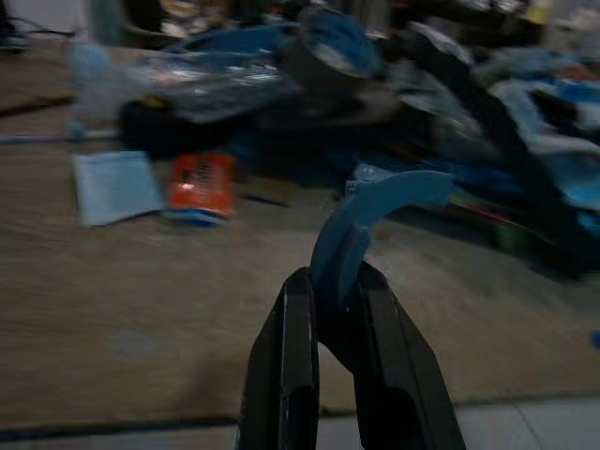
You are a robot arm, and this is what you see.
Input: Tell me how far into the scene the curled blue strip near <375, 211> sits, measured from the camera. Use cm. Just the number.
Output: 9.2
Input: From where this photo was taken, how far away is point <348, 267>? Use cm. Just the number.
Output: 8.8
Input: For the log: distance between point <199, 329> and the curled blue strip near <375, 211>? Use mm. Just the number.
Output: 152
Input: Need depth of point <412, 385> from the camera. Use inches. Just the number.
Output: 2.6
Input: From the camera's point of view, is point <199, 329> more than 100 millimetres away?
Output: Yes.
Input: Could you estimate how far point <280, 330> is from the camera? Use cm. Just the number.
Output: 7.6
